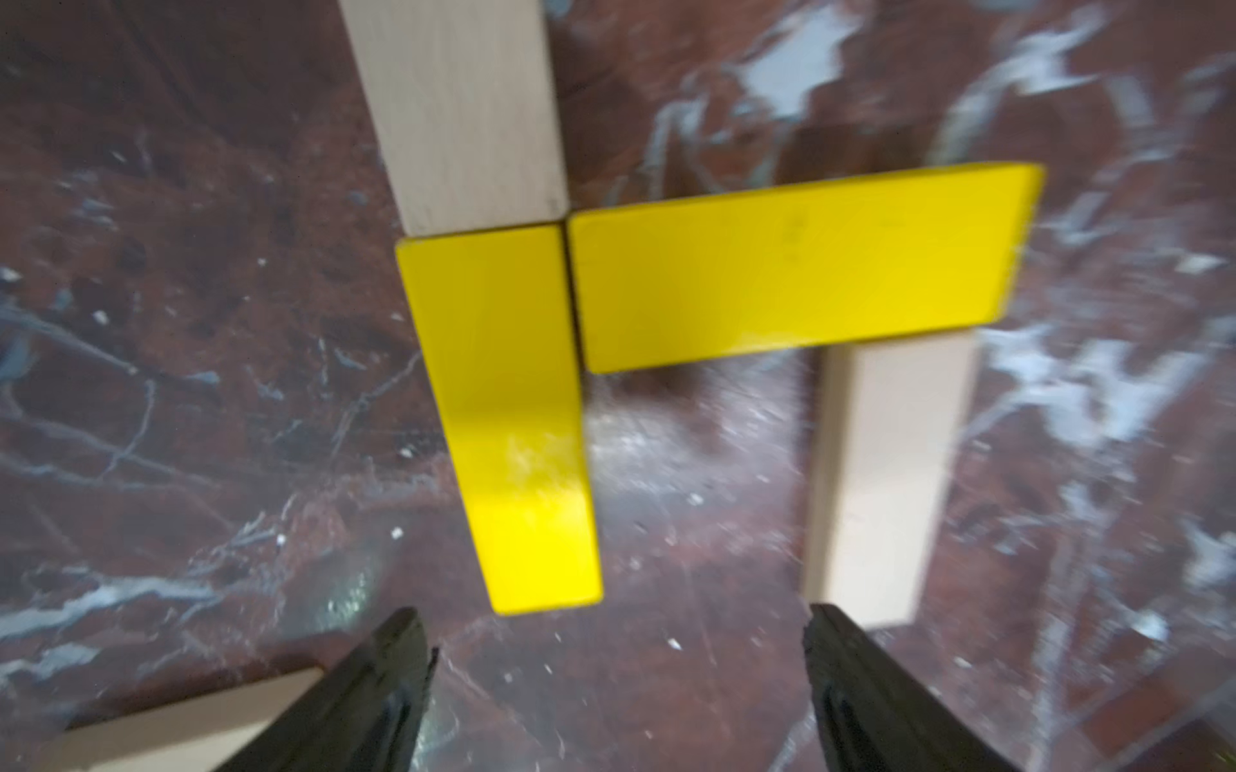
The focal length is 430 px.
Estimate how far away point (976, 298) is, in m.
0.092
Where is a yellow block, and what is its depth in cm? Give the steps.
Position in the image: (877, 255)
Opposite edges: (576, 294), (1023, 237)
Size in the image = sqrt((1023 - 576)**2 + (294 - 237)**2) = 451 px
Physical size ~ 9.1 cm
Depth = focal length * physical size / size in the image = 430 * 9.1 / 451 = 8.7 cm
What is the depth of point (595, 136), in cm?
8.7
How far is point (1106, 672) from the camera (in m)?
0.183
